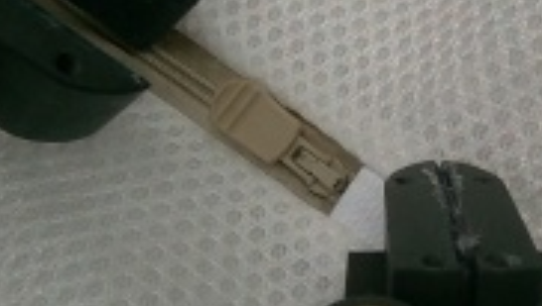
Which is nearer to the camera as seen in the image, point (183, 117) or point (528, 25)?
point (528, 25)

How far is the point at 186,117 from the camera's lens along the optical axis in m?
0.134

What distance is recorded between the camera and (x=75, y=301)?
11.5 centimetres

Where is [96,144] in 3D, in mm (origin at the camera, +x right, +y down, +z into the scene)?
(-33, -1, 137)

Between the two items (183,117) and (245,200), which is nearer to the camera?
(245,200)

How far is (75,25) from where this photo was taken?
0.132m

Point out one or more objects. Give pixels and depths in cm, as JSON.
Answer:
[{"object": "beige zipper", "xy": [218, 90], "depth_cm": 13.2}]

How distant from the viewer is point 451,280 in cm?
6.8

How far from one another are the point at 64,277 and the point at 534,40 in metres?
0.095

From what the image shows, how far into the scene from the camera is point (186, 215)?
0.407 ft

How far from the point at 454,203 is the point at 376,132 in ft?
0.086

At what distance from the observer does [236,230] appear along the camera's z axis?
0.356 ft

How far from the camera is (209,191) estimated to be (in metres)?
0.126

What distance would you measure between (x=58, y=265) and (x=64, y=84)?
4.4 cm

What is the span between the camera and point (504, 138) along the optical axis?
97 mm

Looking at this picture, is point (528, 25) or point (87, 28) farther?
point (87, 28)

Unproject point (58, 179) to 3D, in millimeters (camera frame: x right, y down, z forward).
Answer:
(-41, 6, 138)
